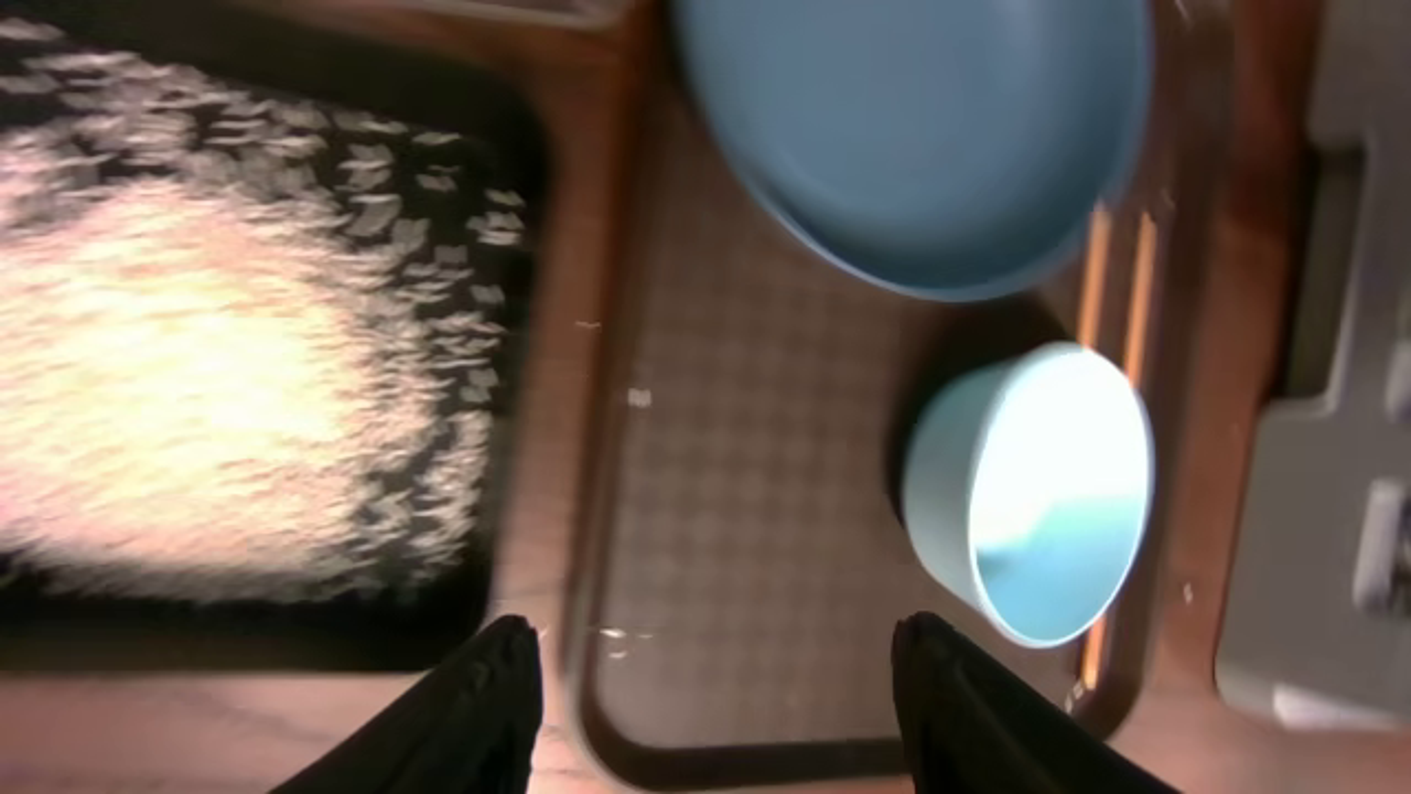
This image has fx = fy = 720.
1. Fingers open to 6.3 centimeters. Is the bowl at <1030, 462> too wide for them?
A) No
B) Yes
B)
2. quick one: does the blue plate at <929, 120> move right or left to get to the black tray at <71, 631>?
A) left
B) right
A)
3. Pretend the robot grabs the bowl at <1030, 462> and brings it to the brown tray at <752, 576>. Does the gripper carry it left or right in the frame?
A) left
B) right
A)
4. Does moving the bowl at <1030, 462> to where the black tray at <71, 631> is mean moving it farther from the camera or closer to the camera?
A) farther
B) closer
B)
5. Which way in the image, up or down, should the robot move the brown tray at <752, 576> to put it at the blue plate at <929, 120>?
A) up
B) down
A)
